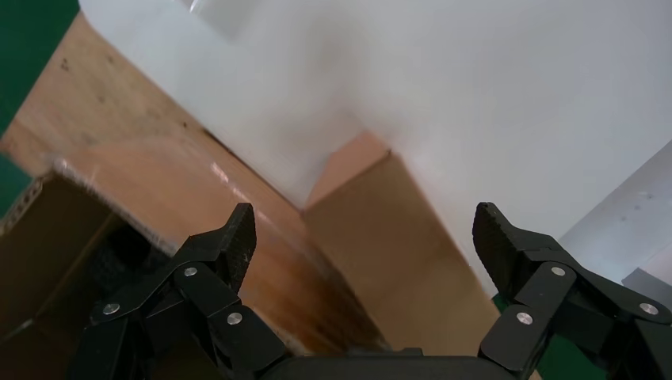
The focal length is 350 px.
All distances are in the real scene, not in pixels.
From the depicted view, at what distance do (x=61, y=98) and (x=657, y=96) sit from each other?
0.65m

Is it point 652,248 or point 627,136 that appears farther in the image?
point 652,248

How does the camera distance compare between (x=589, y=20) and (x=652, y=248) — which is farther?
(x=652, y=248)

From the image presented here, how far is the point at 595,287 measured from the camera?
0.329ft

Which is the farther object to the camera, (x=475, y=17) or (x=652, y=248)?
(x=652, y=248)

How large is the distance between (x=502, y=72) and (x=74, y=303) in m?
0.57

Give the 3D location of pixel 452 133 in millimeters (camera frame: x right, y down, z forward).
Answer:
(131, -69, 392)

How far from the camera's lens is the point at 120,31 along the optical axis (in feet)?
1.13

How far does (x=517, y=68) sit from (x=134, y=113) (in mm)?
419

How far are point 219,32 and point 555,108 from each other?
374 millimetres

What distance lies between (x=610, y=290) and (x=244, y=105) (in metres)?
0.35

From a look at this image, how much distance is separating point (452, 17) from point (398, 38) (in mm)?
59

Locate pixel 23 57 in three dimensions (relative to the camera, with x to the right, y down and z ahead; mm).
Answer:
(-327, -143, 357)

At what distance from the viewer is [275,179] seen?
0.40 m

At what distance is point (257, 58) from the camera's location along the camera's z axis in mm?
360

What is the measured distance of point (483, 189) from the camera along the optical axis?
0.42 meters

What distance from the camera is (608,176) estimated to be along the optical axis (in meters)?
0.41

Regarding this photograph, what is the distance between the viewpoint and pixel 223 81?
36.5 cm

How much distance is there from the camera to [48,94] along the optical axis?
1.198 feet

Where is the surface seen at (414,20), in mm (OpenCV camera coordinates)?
(80, -179, 354)

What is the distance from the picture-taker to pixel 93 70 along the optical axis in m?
0.36
